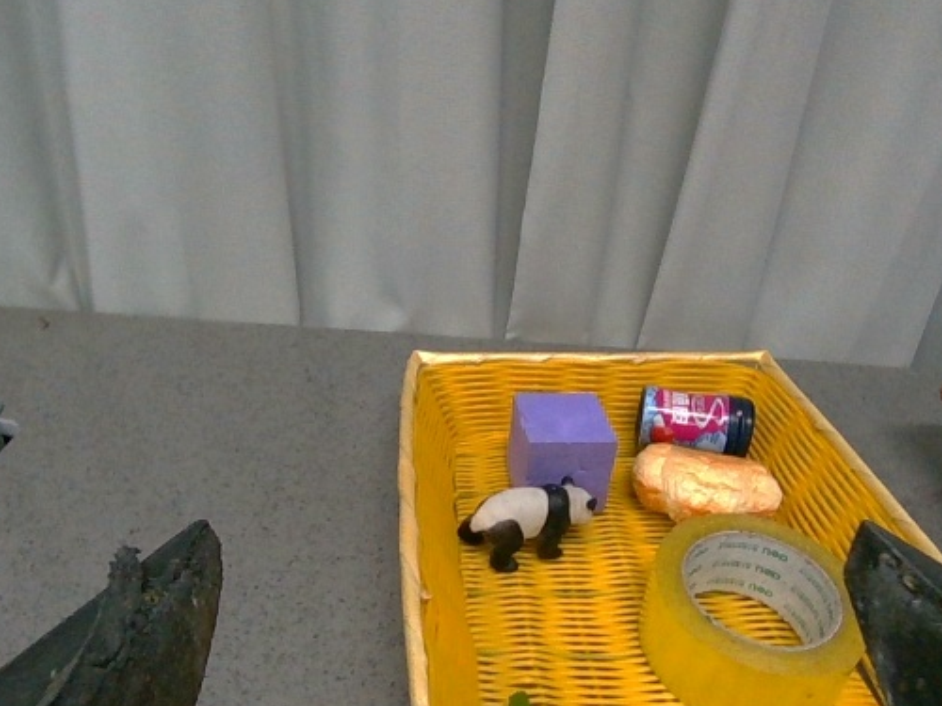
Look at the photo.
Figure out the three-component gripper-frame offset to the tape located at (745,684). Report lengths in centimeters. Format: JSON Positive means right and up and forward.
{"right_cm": 12.9, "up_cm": -23.0, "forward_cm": 16.7}
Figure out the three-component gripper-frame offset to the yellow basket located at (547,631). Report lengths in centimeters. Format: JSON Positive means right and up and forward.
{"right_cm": 4.2, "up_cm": -26.0, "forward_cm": 23.0}
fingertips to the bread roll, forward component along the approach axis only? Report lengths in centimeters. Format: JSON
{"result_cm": 30.8}
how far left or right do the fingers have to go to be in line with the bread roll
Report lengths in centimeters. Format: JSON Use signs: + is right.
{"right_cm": 13.2}
